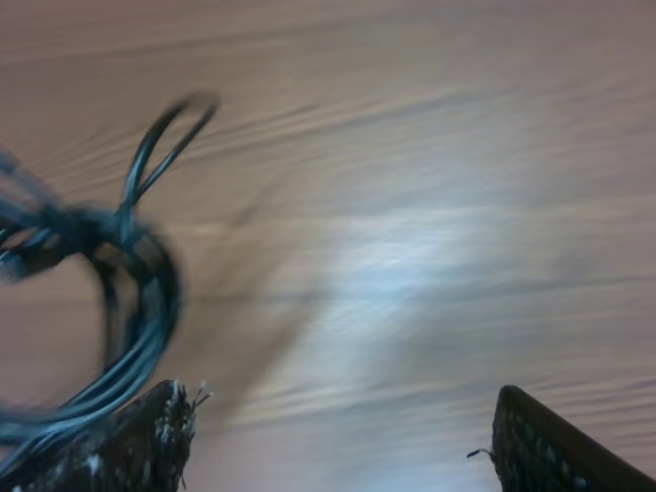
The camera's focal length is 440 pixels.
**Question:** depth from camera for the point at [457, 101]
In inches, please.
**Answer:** 17.2 in

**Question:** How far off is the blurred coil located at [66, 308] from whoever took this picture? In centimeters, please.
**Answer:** 48.8 cm

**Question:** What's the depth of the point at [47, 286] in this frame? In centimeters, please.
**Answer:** 49.4 cm

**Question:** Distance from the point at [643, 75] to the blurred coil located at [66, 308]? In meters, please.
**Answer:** 0.633 m

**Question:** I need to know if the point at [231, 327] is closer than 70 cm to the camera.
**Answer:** Yes

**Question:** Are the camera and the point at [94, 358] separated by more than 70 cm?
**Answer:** No

